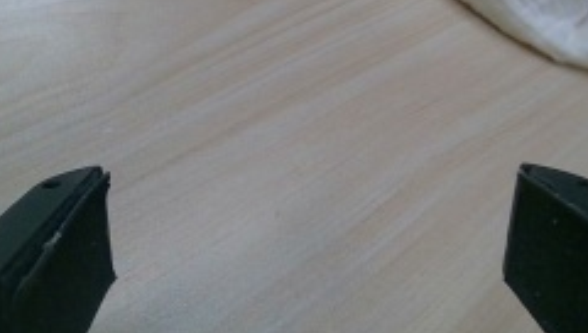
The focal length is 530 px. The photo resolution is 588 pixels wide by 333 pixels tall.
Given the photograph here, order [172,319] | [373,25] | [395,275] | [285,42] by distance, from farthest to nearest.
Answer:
[373,25]
[285,42]
[395,275]
[172,319]

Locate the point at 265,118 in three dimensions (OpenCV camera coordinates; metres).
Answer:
(-0.010, -0.016, 0.177)

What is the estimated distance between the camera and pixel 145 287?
0.13m

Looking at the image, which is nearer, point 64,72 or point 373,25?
point 64,72

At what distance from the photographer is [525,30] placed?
0.24 metres

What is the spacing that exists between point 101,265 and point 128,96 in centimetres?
8.6

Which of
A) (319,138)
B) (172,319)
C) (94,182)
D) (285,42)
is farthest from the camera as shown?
(285,42)

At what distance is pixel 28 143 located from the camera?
14.7 centimetres

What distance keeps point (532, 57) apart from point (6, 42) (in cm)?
21.1

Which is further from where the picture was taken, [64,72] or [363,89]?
[363,89]

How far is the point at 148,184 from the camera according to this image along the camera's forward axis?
15.0cm

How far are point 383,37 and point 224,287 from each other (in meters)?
0.13

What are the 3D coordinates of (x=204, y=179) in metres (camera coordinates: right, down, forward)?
(-0.027, 0.004, 0.157)

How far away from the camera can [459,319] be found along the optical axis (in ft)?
0.50

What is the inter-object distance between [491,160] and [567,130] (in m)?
0.04

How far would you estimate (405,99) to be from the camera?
0.661 ft

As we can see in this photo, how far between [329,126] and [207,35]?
0.06 meters

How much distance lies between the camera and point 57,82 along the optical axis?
0.16m

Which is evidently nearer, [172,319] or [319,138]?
[172,319]

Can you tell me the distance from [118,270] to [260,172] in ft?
0.17

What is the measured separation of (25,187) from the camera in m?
0.14

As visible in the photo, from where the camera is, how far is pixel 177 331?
0.13m

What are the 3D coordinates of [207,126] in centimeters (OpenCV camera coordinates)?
(-2.8, -1.3, 16.8)
